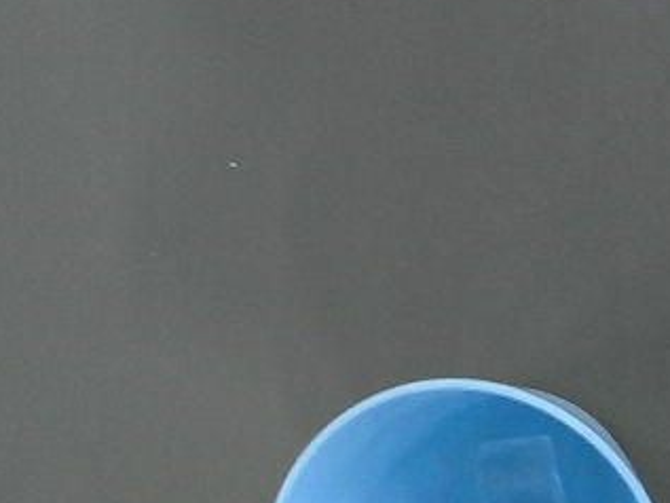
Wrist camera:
Answer this for the image: the spot at <417, 408> closer to the camera than the spot at <605, 210>?
Answer:
yes
How far is the spot at <622, 178> from me, looking through this camera? No need to be exact. Reply in plain English.
Answer:
The spot at <622, 178> appears at a camera distance of 25 centimeters.
what depth is the spot at <362, 182> at
No need to be exact. Reply in plain English.
Answer:
Seen from the camera, the spot at <362, 182> lies at a depth of 28 centimeters.
Can you tell how far the spot at <286, 180> is from the camera? No need to be exact. Reply in plain English.
Answer:
The depth of the spot at <286, 180> is 28 centimeters.
How far are the spot at <286, 180> and the spot at <546, 189> from each other? No need to be exact. Reply in plain English.
Answer:
The distance of the spot at <286, 180> from the spot at <546, 189> is about 8 centimeters.
Find the real distance, not the image one, between the spot at <417, 408> and the spot at <362, 182>. No need to be exact. Reply in plain English.
Answer:
The direct distance between the spot at <417, 408> and the spot at <362, 182> works out to 9 centimeters.
Estimate the distance between the camera and the spot at <178, 256>. No need to be exact. Reply in plain English.
Answer:
The distance from the camera to the spot at <178, 256> is 29 centimeters.
